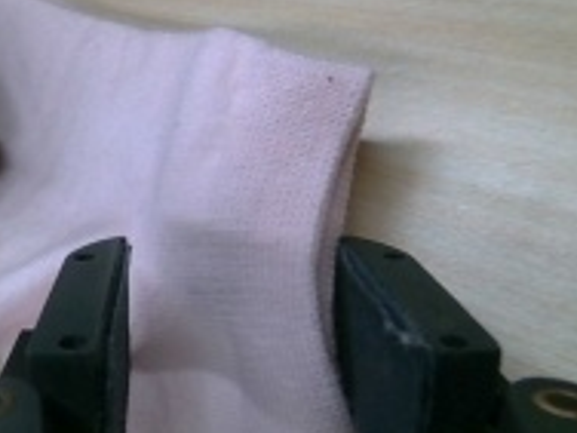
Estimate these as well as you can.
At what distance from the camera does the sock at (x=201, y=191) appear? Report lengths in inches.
3.8
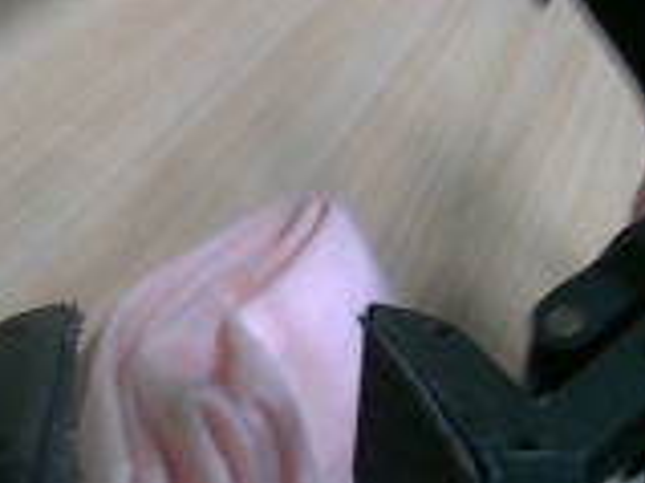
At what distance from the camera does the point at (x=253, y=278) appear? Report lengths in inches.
5.2
